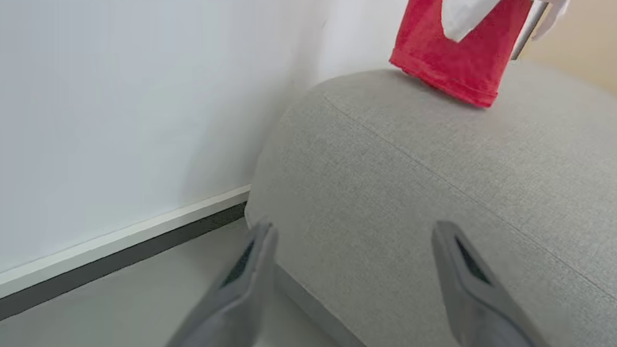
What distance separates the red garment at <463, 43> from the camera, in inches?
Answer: Estimated at 17.7 inches.
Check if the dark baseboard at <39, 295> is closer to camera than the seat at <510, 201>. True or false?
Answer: false
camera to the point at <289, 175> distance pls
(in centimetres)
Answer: That's 46.3 centimetres.
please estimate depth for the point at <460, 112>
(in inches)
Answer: Estimated at 17.5 inches.
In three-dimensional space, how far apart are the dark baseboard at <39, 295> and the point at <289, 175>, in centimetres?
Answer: Best guess: 34.2 centimetres.
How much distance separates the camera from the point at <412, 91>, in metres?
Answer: 0.466 metres, roughly.
